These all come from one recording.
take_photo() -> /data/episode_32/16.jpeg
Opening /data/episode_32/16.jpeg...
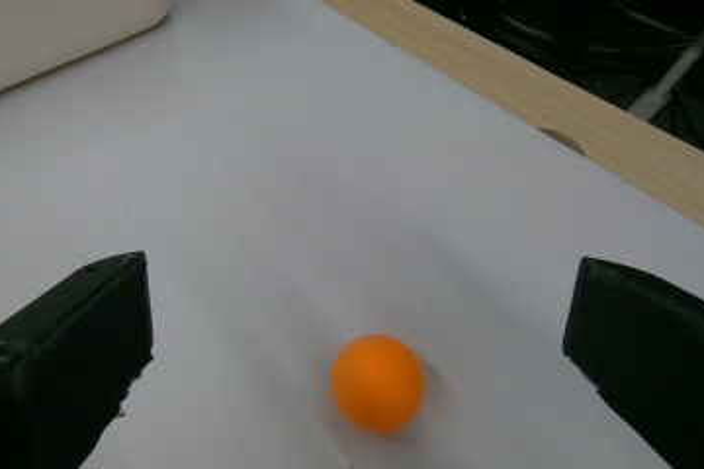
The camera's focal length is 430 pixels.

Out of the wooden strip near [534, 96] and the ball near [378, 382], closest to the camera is the ball.
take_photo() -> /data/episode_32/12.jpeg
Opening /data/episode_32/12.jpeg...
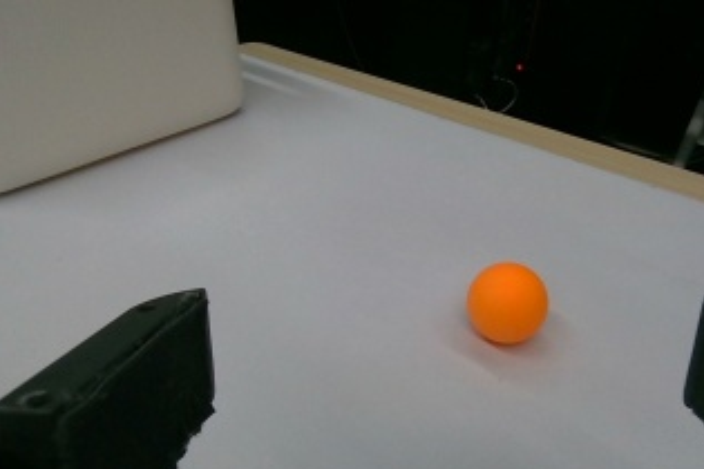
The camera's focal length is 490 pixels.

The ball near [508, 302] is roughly 0.038 meters across.
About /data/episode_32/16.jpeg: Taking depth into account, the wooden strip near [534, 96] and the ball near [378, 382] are 0.296 meters apart.
